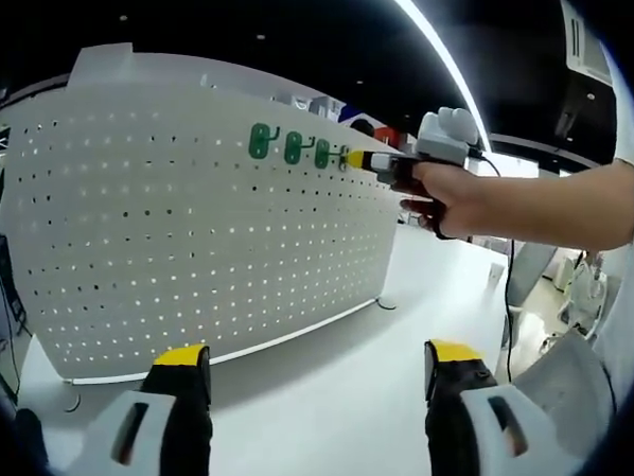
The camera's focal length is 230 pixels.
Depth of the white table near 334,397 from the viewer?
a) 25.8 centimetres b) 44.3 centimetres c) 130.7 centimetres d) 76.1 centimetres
a) 25.8 centimetres
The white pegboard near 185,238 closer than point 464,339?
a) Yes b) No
a) Yes
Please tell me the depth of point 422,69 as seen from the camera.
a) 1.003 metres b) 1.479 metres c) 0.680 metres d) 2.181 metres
d) 2.181 metres
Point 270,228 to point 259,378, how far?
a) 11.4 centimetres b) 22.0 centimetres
b) 22.0 centimetres
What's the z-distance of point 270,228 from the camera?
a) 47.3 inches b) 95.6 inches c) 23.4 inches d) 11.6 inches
d) 11.6 inches
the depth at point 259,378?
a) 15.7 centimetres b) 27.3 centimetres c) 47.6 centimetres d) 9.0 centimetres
b) 27.3 centimetres
